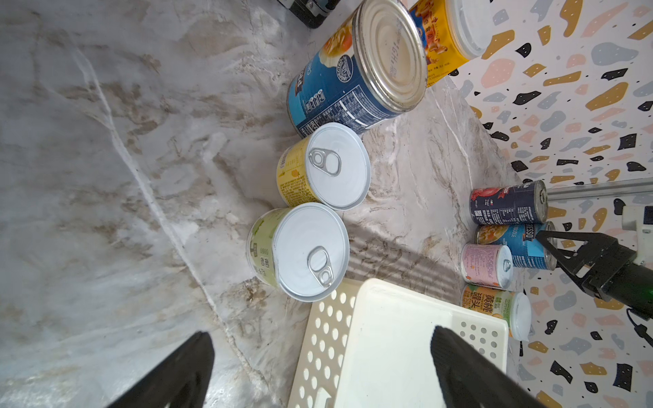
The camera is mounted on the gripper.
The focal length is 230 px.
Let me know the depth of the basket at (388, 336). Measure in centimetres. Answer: ~31.8 cm.
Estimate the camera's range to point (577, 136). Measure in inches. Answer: ~21.0 in.
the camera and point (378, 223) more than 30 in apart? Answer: No.
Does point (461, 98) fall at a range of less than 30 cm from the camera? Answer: No.
